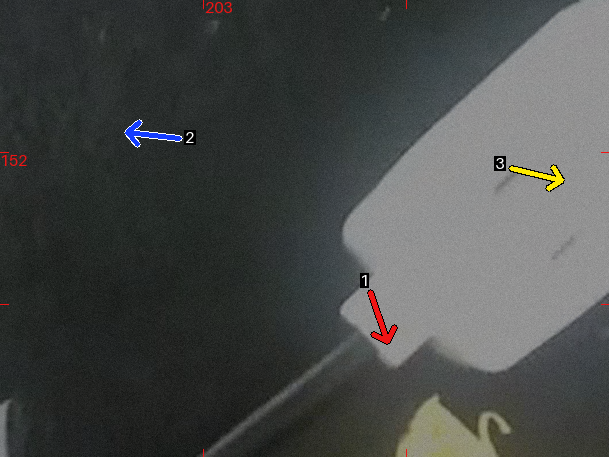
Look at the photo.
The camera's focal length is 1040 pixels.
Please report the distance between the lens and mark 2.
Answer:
As far as I can tell, mark 2 is 149mm from the camera.
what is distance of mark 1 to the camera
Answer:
The distance between the lens and mark 1 is 149mm.
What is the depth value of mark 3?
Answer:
Mark 3 has a depth from the camera of 148mm.
